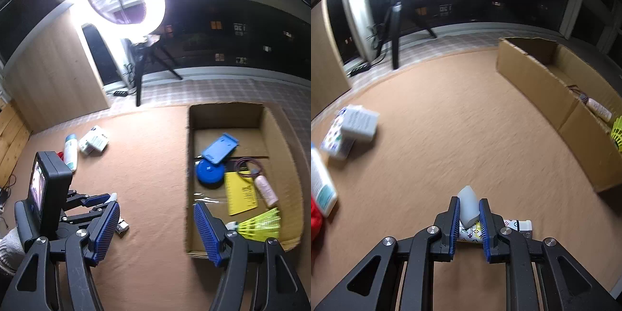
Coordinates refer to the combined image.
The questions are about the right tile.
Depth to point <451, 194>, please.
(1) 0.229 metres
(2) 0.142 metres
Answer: (2) 0.142 metres
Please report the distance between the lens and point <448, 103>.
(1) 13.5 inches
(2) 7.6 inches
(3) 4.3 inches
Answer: (2) 7.6 inches
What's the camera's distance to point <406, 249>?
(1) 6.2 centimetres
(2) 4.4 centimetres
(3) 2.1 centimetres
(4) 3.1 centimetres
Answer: (1) 6.2 centimetres
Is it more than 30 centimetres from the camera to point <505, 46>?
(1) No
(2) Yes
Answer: (1) No
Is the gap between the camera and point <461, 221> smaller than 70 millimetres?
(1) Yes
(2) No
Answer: (2) No
